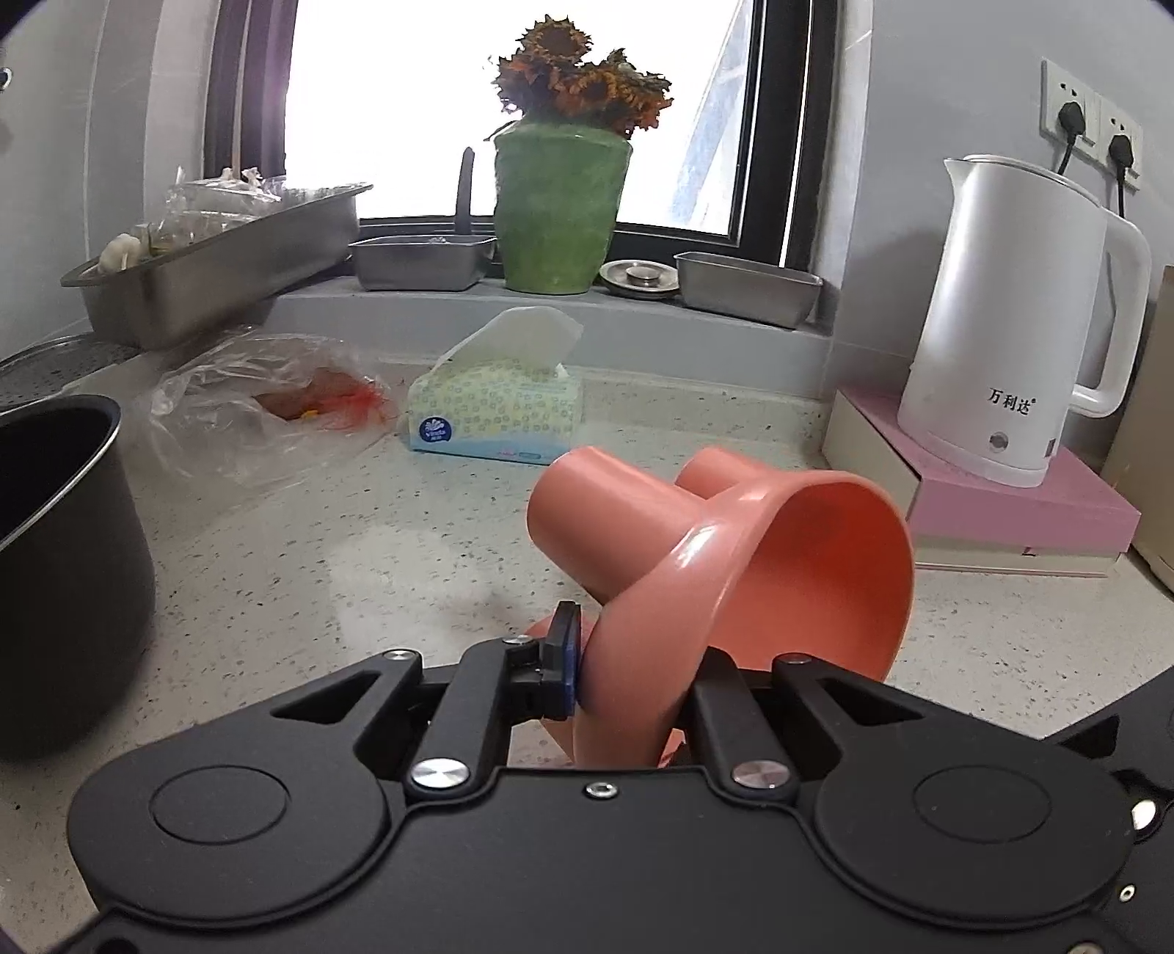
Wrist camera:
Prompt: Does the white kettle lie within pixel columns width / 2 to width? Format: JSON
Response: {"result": "yes"}

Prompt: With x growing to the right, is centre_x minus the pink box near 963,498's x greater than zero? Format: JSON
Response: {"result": "no"}

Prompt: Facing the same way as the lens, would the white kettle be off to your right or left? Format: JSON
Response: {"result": "right"}

